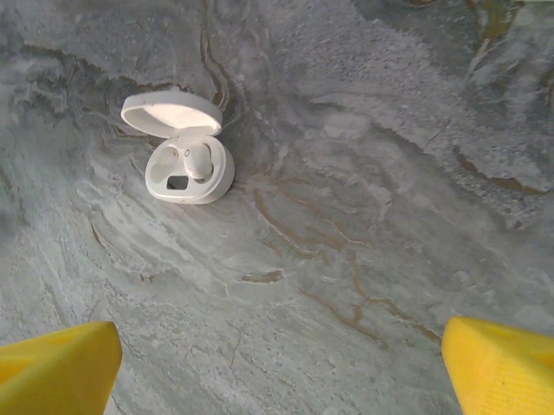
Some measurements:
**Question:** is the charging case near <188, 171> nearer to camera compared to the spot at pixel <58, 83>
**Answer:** yes

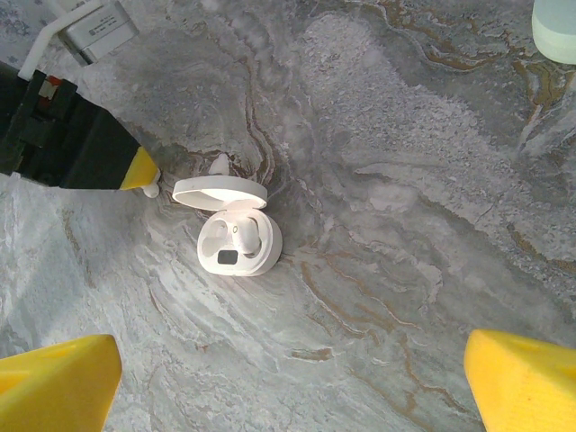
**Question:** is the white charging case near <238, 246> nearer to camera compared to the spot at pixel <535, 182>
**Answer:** no

